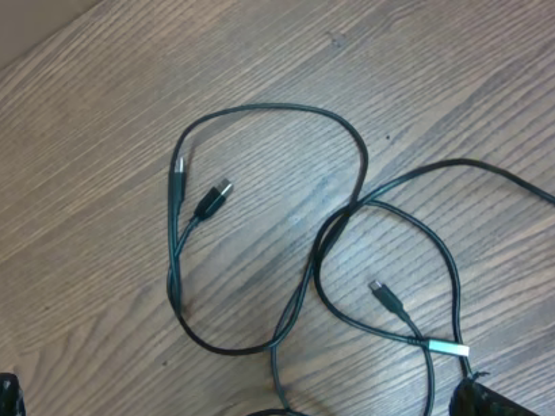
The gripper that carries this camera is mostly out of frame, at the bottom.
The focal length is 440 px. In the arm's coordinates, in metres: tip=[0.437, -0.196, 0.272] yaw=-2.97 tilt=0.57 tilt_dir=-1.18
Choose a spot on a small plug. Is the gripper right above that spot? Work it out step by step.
Small plug: pixel (211, 202)
Where the gripper would land: (286, 316)
Gap right in the picture ~ -0.063 m
Gap up in the picture ~ 0.096 m
Picture right, in the arm's axes = (cos(yaw), sin(yaw)) = (cos(-2.97), sin(-2.97)) = (-0.985, -0.171)
Picture up, in the arm's axes = (-sin(yaw), cos(yaw)) = (0.171, -0.985)
Move = gap right * picture right + gap up * picture up = -0.063 * (-0.985, -0.171) + 0.096 * (0.171, -0.985) = (0.078, -0.084) m
New position = tip + move = (0.437, -0.196) + (0.078, -0.084) = (0.515, -0.280) m
Length of the move = sqrt(0.078**2 + (-0.084)**2) = 0.115 m
Lined up (within 0.02 m)? 0.115 >= 0.02, so no
